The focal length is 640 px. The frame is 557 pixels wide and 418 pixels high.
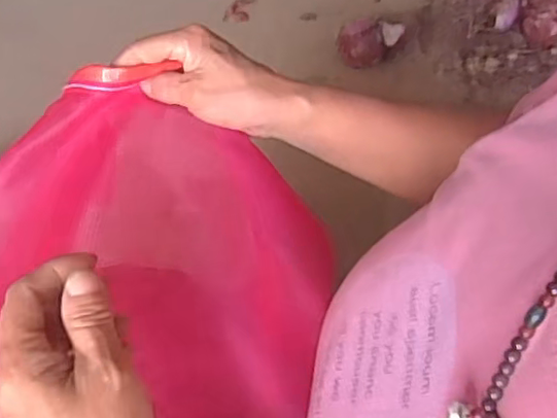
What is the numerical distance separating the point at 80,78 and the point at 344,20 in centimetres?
101.9

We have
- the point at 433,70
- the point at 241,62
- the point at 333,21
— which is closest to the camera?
the point at 241,62

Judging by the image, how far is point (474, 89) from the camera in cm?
122.8

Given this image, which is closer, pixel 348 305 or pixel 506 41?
pixel 348 305

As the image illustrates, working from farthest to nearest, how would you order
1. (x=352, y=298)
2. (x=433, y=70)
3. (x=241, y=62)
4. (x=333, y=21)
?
(x=333, y=21)
(x=433, y=70)
(x=241, y=62)
(x=352, y=298)

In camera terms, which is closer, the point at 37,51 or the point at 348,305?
the point at 348,305

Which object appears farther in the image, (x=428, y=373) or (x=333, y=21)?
(x=333, y=21)

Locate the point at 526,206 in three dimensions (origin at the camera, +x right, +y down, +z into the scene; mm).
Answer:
(103, -1, 277)

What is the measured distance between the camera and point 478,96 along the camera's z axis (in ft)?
3.988

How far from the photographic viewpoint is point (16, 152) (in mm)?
463

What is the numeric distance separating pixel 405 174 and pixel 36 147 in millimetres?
278

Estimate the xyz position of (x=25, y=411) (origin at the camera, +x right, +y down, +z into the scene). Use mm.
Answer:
(-110, 88, 276)

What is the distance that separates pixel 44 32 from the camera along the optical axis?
132.9cm

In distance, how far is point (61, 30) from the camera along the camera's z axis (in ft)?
4.316

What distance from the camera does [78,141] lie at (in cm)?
46.8

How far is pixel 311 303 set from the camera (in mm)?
444

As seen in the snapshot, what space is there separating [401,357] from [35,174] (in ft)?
0.983

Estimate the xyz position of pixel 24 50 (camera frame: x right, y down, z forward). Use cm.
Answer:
(-53.1, -33.0, 130.0)

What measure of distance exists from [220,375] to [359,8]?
42.98 inches

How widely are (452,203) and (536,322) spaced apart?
11.1 centimetres

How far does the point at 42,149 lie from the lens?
46.5 centimetres

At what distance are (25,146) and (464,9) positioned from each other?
1.106 meters

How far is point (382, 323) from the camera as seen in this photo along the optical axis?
342 mm
